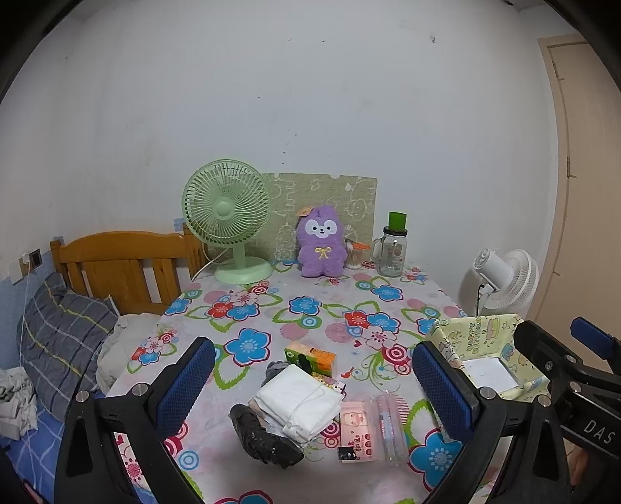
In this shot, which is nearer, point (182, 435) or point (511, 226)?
point (182, 435)

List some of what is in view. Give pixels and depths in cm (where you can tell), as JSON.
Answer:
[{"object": "bed", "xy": [35, 438]}, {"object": "yellow paper box", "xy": [481, 337], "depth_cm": 31.5}, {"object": "orange packet", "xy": [311, 359], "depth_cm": 31.2}]

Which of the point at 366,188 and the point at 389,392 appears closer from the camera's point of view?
the point at 389,392

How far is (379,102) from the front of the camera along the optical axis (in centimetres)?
61.8

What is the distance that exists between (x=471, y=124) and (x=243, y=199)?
34.34 inches

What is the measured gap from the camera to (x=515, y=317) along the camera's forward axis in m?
0.307

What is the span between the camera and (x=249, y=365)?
35.8 centimetres

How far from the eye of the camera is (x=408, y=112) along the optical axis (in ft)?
2.068

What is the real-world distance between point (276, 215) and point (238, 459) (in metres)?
0.678

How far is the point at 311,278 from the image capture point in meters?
0.674

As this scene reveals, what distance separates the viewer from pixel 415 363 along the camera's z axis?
106 millimetres

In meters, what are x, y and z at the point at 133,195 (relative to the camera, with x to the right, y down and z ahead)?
(-0.668, -0.279, 0.671)

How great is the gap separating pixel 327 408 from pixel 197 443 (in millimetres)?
172

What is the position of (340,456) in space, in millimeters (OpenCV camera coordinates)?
(32, 211, 211)

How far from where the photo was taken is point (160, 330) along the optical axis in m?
0.406

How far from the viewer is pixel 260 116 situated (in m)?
0.622

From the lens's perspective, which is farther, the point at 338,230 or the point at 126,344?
the point at 338,230

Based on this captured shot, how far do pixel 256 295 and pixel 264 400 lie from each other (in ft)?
1.151
